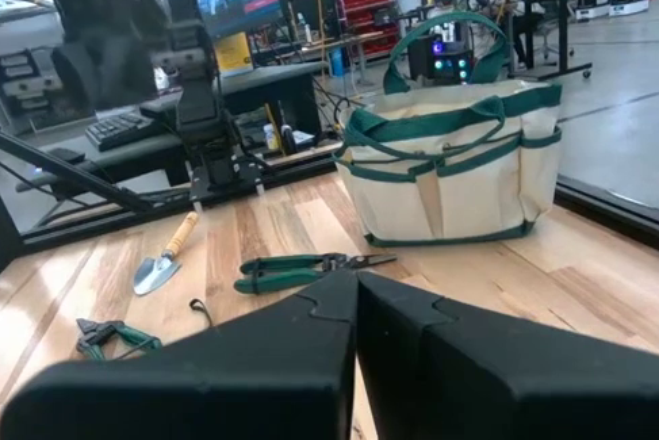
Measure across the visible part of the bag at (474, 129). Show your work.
True span ≈ 19.2 cm
Edge pixels: (345, 129), (558, 129)
Span in the image = 558 - 345 = 213 px
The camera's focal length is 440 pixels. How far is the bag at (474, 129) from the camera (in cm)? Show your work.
Distance from the camera = focal length * true span / span in the image = 440 * 19.2 / 213 = 39.7 cm
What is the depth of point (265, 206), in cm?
67.7
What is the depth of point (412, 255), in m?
0.460
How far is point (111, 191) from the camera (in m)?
0.707
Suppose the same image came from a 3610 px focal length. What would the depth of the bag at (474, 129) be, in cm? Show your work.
Distance from the camera = focal length * true span / span in the image = 3610 * 19.2 / 213 = 325.4 cm
